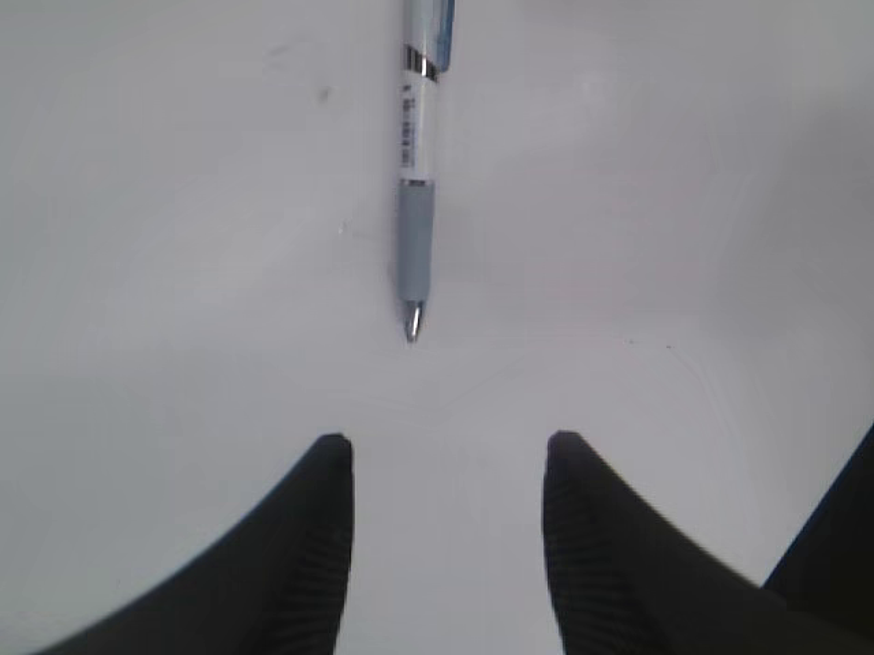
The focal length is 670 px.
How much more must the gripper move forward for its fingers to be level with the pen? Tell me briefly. Close to 128 mm.
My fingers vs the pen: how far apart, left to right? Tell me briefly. Best guess: 4 mm to the left.
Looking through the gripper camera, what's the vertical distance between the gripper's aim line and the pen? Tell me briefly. Moving 72 mm up aligns it.
